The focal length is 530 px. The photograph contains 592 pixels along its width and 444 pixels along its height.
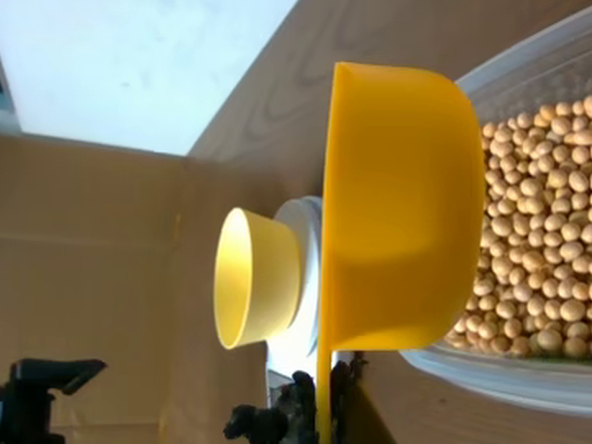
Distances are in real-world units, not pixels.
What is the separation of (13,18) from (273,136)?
0.38 metres

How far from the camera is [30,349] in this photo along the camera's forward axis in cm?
109.9

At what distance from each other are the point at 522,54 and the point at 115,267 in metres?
1.12

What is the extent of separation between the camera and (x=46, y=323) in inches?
43.99

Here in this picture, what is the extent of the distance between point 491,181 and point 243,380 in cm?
52.4

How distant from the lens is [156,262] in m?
1.21

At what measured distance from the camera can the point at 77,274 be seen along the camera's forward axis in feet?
3.79

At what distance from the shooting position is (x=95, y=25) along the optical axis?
2.338 ft

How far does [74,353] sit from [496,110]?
111.2 cm

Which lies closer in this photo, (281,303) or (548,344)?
(548,344)

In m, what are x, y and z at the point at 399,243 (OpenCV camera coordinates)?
(0.018, 0.004, 0.092)

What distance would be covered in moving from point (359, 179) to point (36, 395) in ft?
1.76

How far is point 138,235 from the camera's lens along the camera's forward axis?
120.9cm

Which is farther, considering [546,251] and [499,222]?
[499,222]

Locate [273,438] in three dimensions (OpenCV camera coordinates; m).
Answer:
(-0.003, 0.032, 0.077)

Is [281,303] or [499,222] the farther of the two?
[281,303]

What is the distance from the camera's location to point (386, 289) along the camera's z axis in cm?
9.3

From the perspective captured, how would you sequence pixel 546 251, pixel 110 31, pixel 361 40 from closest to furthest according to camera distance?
pixel 546 251
pixel 361 40
pixel 110 31

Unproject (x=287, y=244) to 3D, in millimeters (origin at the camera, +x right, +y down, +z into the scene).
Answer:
(-6, 19, 426)

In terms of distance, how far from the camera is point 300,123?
1.877 feet

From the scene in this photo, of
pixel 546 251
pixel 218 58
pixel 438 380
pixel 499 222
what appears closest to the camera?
pixel 546 251

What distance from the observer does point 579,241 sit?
0.18m

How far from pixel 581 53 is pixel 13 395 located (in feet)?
1.78
